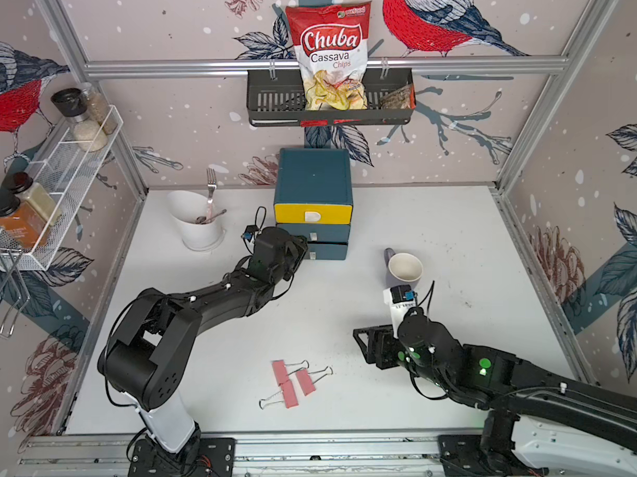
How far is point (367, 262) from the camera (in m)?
1.058
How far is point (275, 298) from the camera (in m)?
0.768
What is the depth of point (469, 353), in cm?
58.9
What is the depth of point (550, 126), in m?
1.041
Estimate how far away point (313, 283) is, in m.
1.002
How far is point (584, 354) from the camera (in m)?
0.923
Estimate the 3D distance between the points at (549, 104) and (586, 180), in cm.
23.6
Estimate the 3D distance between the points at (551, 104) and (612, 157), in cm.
26.5
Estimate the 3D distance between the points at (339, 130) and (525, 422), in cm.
83.4
